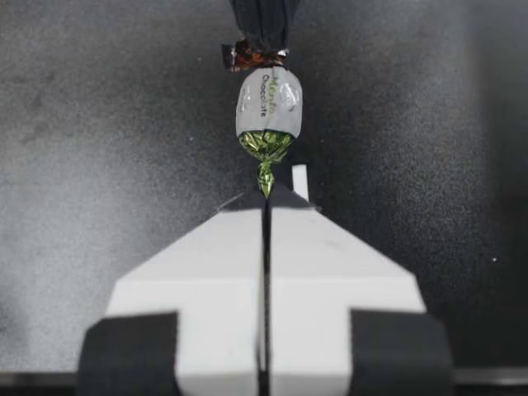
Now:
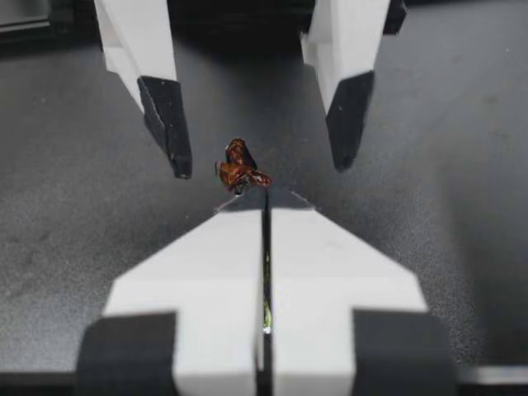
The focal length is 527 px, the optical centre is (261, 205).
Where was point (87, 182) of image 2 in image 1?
[90, 17]
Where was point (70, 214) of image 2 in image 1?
[75, 53]
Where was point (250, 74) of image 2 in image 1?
out of view
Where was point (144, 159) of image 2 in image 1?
out of view
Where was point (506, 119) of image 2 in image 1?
out of view
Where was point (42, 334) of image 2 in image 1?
[61, 178]
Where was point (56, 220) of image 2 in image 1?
[61, 60]
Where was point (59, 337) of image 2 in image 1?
[78, 182]
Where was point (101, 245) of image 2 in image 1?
[111, 88]
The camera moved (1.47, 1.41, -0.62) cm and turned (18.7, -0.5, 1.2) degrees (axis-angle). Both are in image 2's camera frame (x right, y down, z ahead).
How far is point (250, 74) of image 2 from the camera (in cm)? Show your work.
Match in image 1: out of view, so can't triangulate
Depth ≈ 49.8 cm
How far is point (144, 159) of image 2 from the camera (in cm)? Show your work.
Match in image 1: out of view, so can't triangulate
Depth ≈ 44.7 cm
